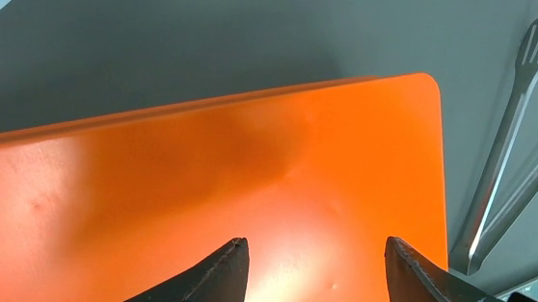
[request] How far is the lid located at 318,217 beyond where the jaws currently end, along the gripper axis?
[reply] 33 mm
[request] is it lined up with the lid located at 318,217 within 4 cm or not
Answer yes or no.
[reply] yes
